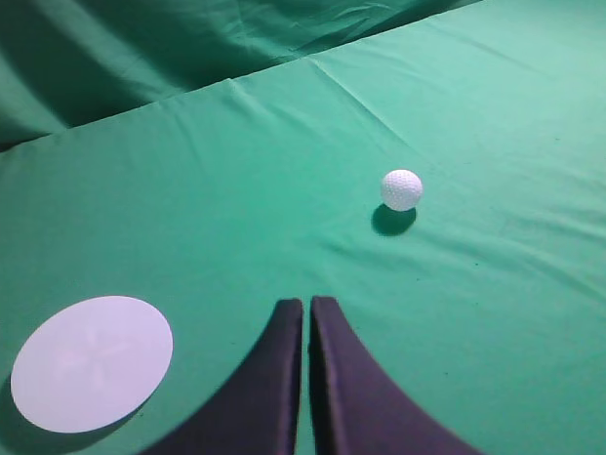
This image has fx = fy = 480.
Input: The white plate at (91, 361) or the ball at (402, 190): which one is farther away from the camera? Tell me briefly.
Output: The ball, by depth.
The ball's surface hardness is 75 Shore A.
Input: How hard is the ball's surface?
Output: The ball's surface hardness is 75 Shore A.
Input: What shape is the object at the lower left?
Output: Round and flat
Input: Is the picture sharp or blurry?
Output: The picture is sharp and clear.
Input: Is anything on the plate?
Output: No, it's empty
